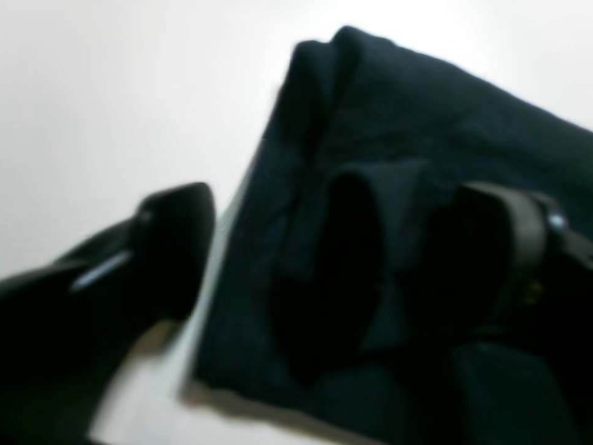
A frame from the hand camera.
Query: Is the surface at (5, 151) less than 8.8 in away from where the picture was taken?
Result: Yes.
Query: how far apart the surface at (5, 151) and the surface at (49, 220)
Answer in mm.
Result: 29 mm.
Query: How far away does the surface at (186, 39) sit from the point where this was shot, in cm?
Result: 13.9 cm.
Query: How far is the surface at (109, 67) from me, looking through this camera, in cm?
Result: 13.6 cm.
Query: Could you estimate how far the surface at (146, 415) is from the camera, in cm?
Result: 11.5 cm.
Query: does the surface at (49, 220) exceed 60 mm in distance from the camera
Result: Yes.
